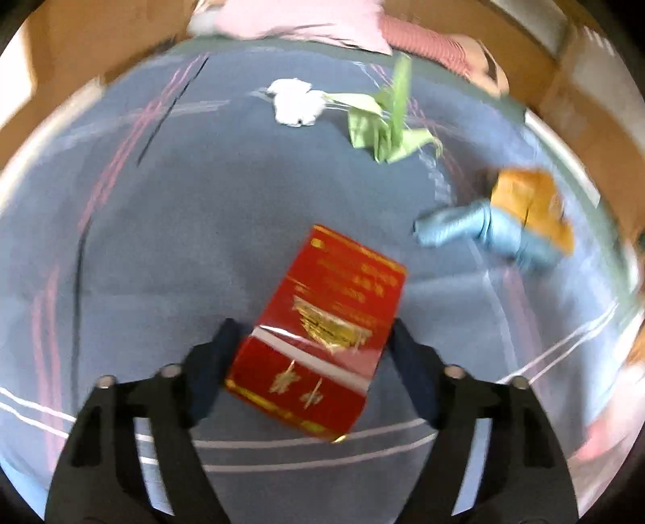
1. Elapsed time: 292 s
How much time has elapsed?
292 seconds
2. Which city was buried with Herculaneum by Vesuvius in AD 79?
Pompeii was buried in the same eruption.
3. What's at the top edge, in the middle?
A pink, cushion-like item
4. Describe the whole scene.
A gripper with black fingers is over a grey-blue cloth with pale and pink stripes, with a red and gold box between its fingers. Further back on the cloth are a small white wad, a folded green item, and a crumpled blue and orange-yellow item. Brown surfaces and something pink are visible around the edges.
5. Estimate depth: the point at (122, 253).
~12.1 cm
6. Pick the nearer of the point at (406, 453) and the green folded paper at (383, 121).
the point at (406, 453)
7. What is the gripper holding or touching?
It has a red box with gold markings between its black fingers.
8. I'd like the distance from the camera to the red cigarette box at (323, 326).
~9.7 cm
